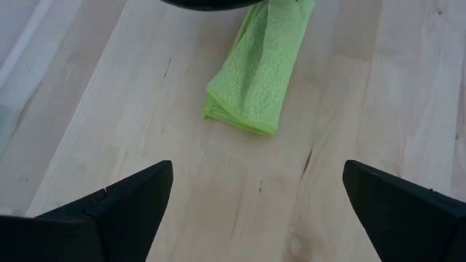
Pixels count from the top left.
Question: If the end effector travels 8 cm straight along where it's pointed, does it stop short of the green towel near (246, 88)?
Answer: Yes.

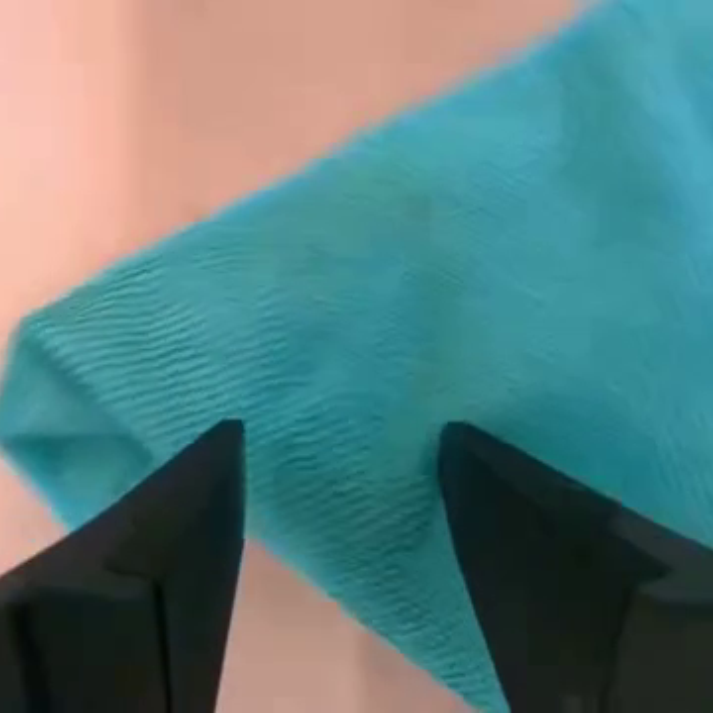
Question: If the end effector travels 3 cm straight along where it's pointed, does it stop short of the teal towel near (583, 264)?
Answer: No.

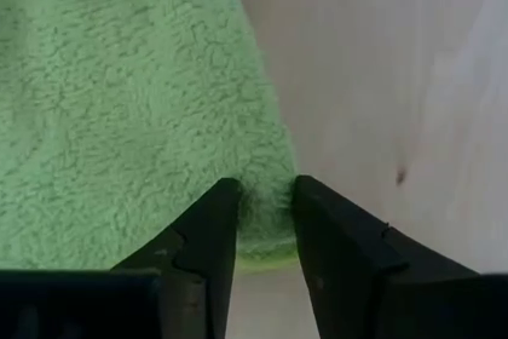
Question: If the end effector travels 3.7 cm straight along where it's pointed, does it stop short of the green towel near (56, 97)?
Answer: No.

